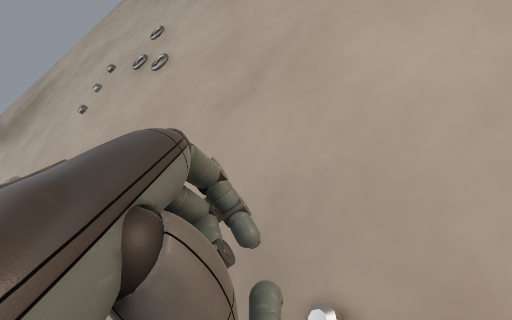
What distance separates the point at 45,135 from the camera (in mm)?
1135

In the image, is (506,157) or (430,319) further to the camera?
(506,157)

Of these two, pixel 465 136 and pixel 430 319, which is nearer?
pixel 430 319

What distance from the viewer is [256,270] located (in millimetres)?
311

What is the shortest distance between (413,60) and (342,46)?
0.380 feet

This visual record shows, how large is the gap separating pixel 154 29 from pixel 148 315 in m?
1.200

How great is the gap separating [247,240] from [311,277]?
0.393 ft

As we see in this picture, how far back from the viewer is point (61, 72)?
1767mm

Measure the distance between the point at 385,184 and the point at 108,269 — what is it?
10.51 inches

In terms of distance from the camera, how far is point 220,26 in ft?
2.456

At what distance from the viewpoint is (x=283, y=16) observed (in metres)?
0.589

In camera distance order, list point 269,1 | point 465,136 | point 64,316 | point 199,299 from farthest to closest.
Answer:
1. point 269,1
2. point 465,136
3. point 199,299
4. point 64,316

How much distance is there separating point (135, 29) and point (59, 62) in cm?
115.3

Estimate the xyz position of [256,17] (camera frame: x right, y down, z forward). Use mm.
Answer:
(1, -316, 658)

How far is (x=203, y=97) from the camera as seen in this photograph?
23.19 inches

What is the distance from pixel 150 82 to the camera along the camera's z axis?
0.808m

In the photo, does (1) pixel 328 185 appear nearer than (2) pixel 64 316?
No

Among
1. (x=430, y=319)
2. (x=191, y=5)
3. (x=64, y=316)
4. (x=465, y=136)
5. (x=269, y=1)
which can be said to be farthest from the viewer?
(x=191, y=5)

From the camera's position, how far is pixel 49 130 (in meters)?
1.144

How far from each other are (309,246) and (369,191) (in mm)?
80

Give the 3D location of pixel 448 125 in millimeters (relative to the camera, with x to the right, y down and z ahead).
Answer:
(183, -33, 282)

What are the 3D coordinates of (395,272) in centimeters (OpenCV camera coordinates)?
(11.3, 9.1, 23.9)

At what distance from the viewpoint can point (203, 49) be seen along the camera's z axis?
28.63 inches
